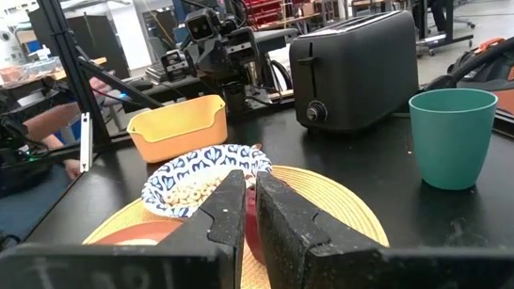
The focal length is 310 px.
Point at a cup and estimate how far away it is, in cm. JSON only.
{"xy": [456, 112], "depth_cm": 30.4}
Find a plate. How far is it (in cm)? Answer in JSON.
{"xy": [242, 157], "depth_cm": 47.9}
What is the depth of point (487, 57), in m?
1.637
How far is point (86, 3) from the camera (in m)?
4.435
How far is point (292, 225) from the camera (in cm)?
6.9
